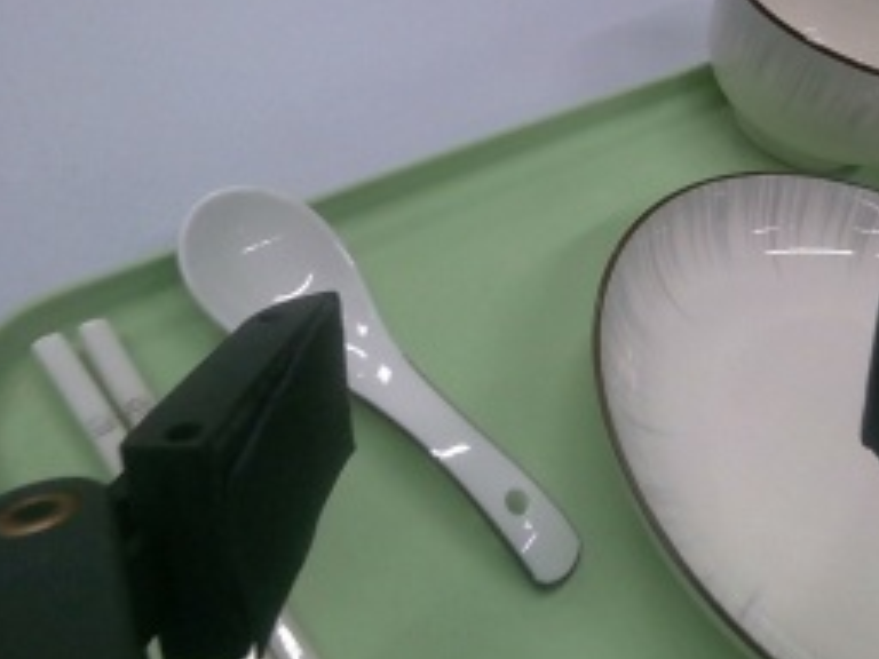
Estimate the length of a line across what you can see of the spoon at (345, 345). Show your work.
Real span ≈ 13.4 cm
Edges: (200, 200), (569, 569)
Apparent span = sqrt((569 - 200)^2 + (569 - 200)^2) = 522 px
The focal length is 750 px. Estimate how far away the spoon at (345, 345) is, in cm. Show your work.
Distance = focal length * real span / apparent span = 750 * 13.4 / 522 = 19.3 cm
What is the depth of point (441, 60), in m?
0.315
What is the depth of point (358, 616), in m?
0.160
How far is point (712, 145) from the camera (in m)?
0.313
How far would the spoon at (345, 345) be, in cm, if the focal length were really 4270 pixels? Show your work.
Distance = focal length * real span / apparent span = 4270 * 13.4 / 522 = 109.6 cm
